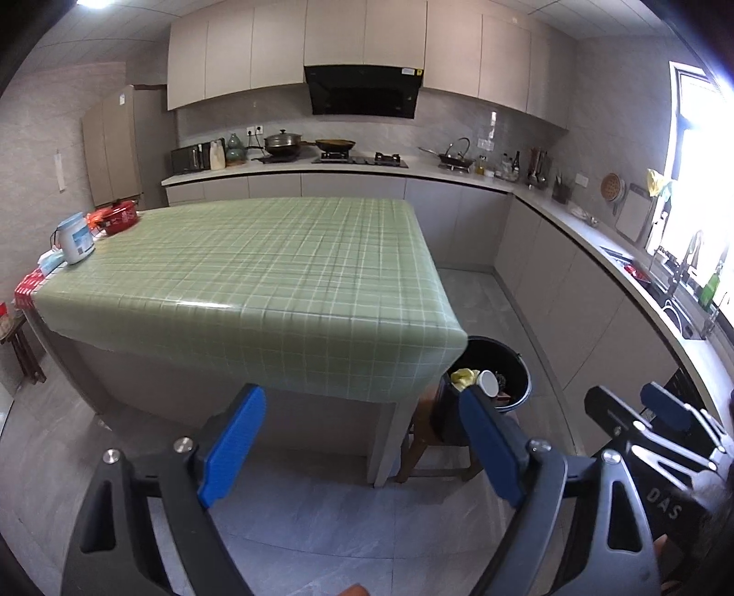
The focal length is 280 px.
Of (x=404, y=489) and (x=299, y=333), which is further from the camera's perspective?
(x=404, y=489)

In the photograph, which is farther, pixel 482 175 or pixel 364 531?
pixel 482 175

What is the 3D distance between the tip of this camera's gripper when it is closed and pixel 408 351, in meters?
0.31

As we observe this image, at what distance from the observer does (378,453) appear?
766mm

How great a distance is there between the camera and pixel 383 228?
0.71 metres

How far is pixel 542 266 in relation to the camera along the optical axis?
144.7 cm

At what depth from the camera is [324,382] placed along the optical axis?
466mm

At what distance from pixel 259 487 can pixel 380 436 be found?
64.3 cm

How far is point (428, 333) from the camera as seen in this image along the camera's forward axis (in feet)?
1.39

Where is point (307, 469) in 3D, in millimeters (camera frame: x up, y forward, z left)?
(-648, 1021, 217)

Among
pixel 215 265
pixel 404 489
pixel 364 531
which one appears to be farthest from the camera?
pixel 404 489

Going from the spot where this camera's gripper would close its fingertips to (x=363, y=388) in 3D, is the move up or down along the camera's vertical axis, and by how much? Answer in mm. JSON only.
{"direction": "down", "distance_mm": 93}

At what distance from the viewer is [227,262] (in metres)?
0.54

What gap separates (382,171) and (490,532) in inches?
84.54

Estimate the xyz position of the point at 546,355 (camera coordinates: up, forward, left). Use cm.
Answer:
(-25.4, 140.1, -112.2)

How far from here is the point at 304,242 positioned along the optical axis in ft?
2.05

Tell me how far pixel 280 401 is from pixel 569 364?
4.614 feet

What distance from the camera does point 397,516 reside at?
34.68 inches

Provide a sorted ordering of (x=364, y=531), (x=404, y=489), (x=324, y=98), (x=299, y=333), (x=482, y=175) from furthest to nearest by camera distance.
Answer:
1. (x=482, y=175)
2. (x=324, y=98)
3. (x=404, y=489)
4. (x=364, y=531)
5. (x=299, y=333)

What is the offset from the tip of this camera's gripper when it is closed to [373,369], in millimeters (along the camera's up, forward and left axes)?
(-55, 314, -23)

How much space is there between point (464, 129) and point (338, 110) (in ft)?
3.52

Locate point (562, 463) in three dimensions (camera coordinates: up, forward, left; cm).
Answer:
(-4.8, 6.2, -6.4)

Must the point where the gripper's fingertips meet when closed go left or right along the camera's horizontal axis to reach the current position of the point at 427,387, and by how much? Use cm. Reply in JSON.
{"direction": "right", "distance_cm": 12.5}

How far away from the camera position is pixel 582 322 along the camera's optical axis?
3.552ft

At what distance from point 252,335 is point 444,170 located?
203.8cm

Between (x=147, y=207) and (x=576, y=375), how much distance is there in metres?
3.19
